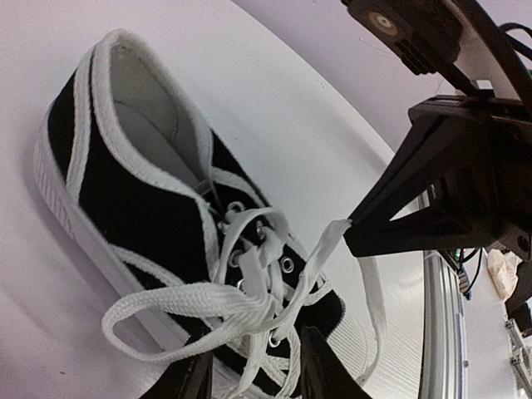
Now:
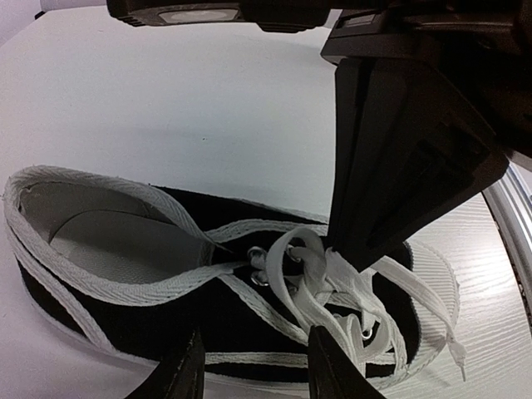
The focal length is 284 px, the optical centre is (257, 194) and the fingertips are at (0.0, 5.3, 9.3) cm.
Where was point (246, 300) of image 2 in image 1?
[205, 230]
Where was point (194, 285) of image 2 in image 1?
[179, 190]
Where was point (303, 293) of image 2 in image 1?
[251, 257]
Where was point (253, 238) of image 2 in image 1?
[242, 196]
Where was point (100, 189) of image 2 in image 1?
[160, 91]
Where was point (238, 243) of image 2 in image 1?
[228, 194]
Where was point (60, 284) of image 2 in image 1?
[89, 115]
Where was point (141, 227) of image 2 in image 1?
[159, 147]
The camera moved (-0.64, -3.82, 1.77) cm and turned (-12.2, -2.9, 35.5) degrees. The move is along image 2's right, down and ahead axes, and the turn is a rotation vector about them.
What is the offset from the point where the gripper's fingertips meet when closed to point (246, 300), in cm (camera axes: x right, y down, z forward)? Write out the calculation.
Match in image 1: (205, 230)
Lens distortion: small
Without the rotation = (205, 230) rotated by (12.2, 2.9, -35.5) degrees = (231, 192)
Disparity in y = 192 - 300 = -108 px
Pixels from centre = 192 - 194 = -2 px
Depth = (focal length * move down - pixels from centre * move ahead) / disparity = (284 * (-3.82) - (-2) * 1.77) / (-108) = (-1084.88 - (-3.54)) / (-108) = -1081.34 / (-108) = 10.0 cm
Right of the camera: about -0.4 cm
Down from the camera: about 3.9 cm
From the fingertips = (right, down, depth) - fingertips = (-0.4, 3.9, 10.0) - (0.0, 5.3, 9.3) = (-0.4, -1.4, 0.7) cm
Between the fingers? maybe
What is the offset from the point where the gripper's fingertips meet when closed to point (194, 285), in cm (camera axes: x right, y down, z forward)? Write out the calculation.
Match in image 1: (179, 190)
Lens distortion: small
Without the rotation = (179, 190) rotated by (12.2, 2.9, -35.5) degrees = (187, 175)
Disparity in y = 175 - 285 = -110 px
Pixels from centre = 175 - 194 = -19 px
Depth = (focal length * move down - pixels from centre * move ahead) / disparity = (284 * (-3.82) - (-19) * 1.77) / (-110) = (-1084.88 - (-33.63)) / (-110) = -1051.25 / (-110) = 9.6 cm
Right of the camera: about -2.2 cm
Down from the camera: about 3.2 cm
From the fingertips = (right, down, depth) - fingertips = (-2.2, 3.2, 9.6) - (0.0, 5.3, 9.3) = (-2.2, -2.1, 0.3) cm
Between the fingers? maybe
